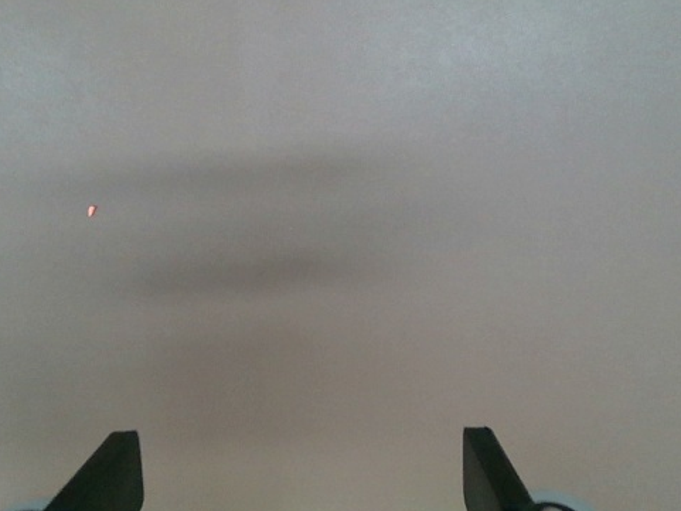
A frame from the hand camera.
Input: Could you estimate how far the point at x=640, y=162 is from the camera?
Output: Estimated at 54.2 cm.
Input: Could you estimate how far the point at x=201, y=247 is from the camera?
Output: Estimated at 60.5 cm.
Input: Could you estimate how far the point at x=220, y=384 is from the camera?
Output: Estimated at 65.1 cm.
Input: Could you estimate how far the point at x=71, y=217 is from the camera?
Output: Estimated at 60.7 cm.
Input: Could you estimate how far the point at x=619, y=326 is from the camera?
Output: Estimated at 59.2 cm.
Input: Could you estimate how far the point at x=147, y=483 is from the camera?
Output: Estimated at 70.1 cm.
